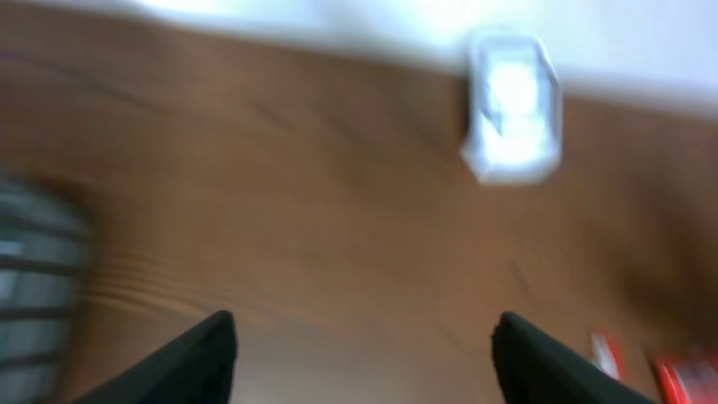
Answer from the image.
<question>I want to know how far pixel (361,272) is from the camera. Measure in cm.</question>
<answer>It's about 40cm away.</answer>
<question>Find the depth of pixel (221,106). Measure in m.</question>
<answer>Looks like 0.44m.</answer>
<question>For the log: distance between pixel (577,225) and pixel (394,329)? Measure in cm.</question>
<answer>Looks like 26cm.</answer>
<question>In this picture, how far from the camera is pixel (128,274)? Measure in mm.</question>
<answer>Depth: 378mm.</answer>
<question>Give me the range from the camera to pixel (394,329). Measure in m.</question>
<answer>I'd say 0.39m.</answer>
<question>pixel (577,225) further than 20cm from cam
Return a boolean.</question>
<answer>True</answer>
